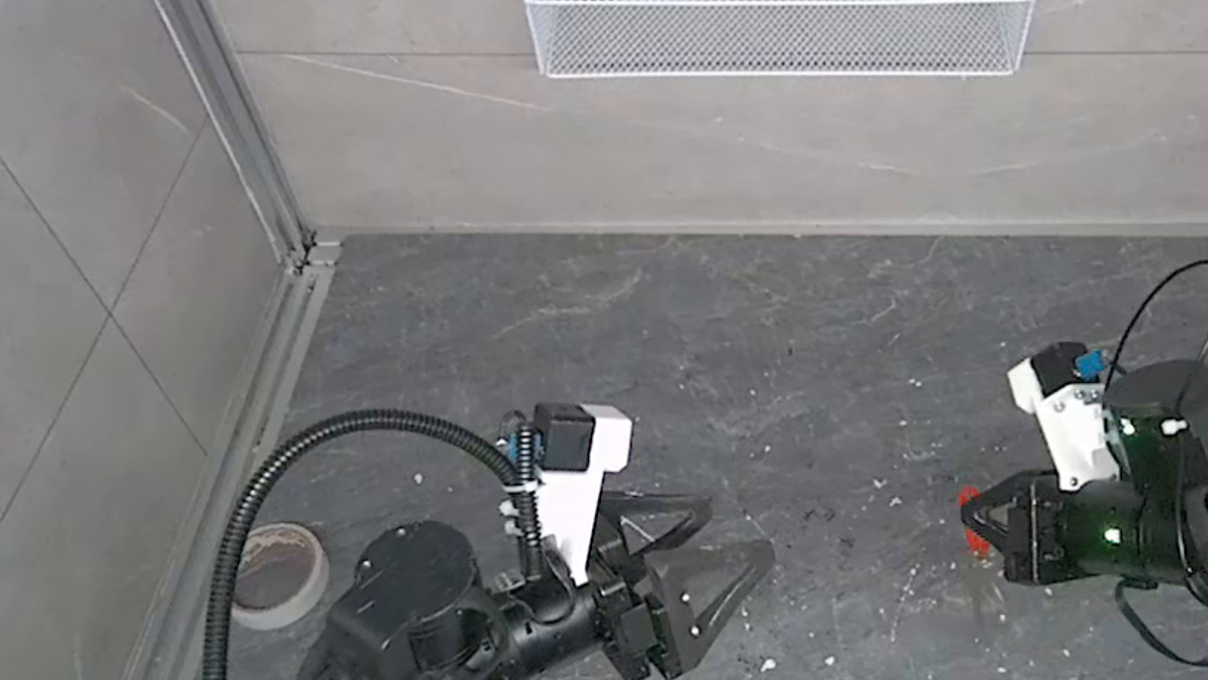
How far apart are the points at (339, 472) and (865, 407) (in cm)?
51.5
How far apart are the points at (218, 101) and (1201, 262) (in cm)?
105.2
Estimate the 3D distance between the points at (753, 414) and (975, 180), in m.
0.380
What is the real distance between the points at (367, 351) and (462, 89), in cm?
28.8
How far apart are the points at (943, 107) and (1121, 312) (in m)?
0.296
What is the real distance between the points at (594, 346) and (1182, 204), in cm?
66.6
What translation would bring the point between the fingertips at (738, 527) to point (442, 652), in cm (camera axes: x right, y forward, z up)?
-13.9, -12.7, -3.6
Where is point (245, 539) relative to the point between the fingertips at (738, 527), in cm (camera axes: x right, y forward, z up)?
-21.9, -15.7, 2.4
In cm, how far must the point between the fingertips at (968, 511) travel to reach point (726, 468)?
32.4
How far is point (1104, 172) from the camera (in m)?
1.192
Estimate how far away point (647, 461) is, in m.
1.044
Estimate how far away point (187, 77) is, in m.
1.056
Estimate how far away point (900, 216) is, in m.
1.249
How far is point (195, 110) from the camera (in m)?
1.084
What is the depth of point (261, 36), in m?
1.073
